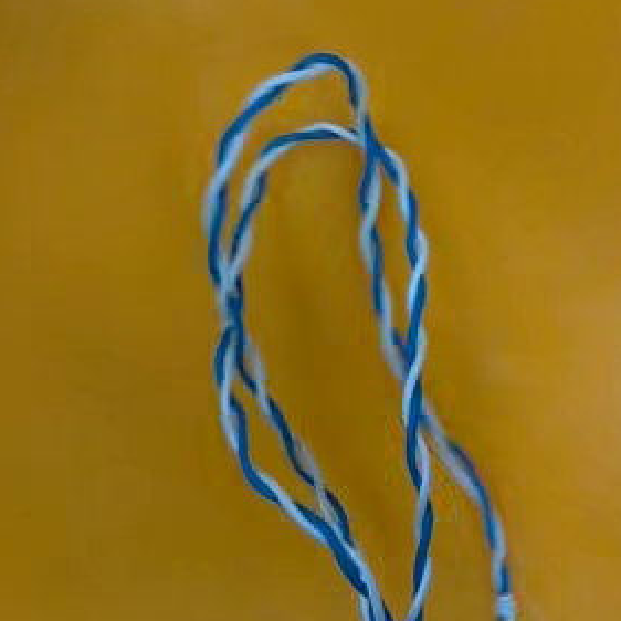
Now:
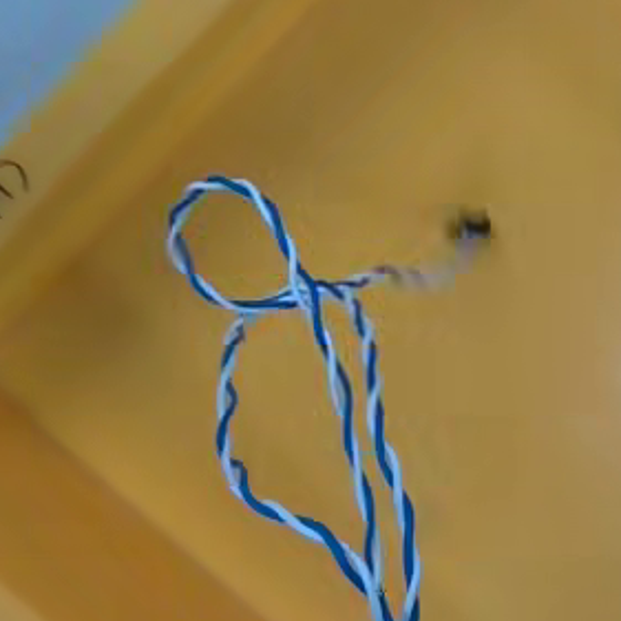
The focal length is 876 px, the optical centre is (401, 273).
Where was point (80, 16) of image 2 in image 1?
out of view
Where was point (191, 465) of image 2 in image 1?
out of view
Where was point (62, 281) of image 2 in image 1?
out of view
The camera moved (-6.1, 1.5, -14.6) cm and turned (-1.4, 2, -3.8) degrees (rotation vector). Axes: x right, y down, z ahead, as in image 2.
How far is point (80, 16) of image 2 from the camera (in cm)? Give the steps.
In image 1: out of view, so can't triangulate
Estimated depth ≈ 26.6 cm
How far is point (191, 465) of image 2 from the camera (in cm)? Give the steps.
In image 1: out of view, so can't triangulate
Estimated depth ≈ 29.0 cm
